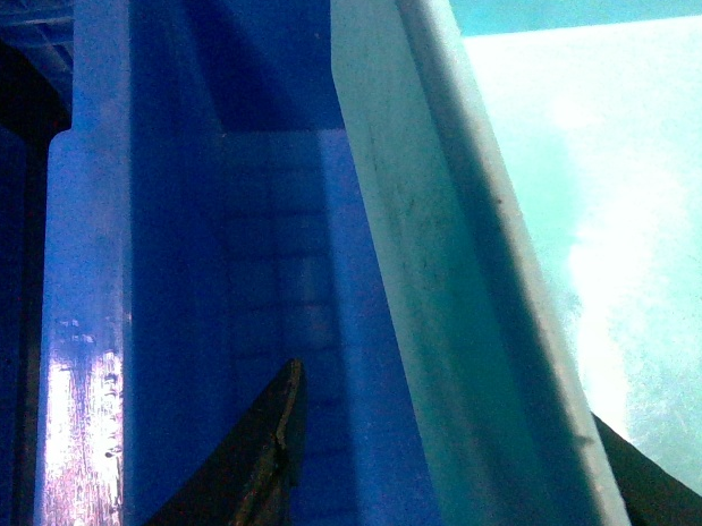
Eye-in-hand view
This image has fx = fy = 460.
> What's the distance from my viewpoint to the point at (632, 376)?
About 159 millimetres
> Depth reading at the point at (607, 161)?
About 180 millimetres
> please estimate depth for the point at (345, 519)
About 247 millimetres
> Range to the point at (312, 262)?
About 293 millimetres
> Find the distance between the point at (82, 424) and the camera.
About 109 millimetres
> Is the point at (572, 197) at less than 100 millimetres from the camera?
No
> What's the depth to the point at (561, 232)?
About 170 millimetres
